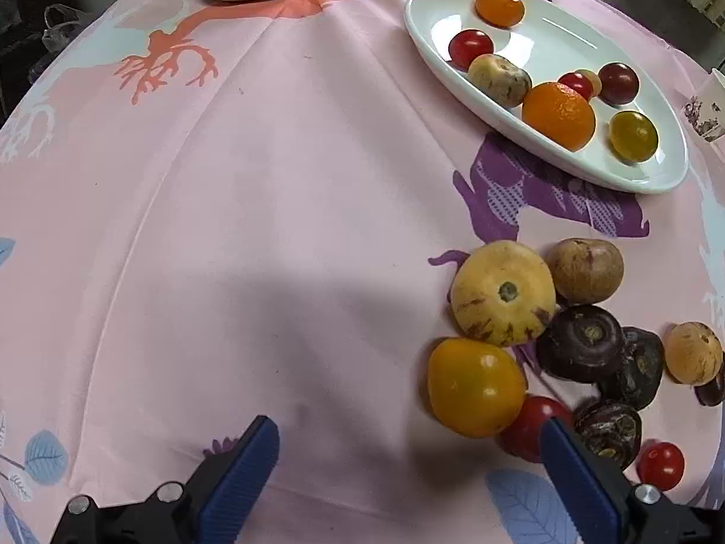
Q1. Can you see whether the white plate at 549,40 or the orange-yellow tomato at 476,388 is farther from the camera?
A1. white plate

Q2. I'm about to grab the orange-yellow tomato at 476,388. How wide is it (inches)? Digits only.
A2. 1.6

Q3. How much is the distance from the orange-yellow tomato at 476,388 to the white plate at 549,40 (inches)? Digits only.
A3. 13.2

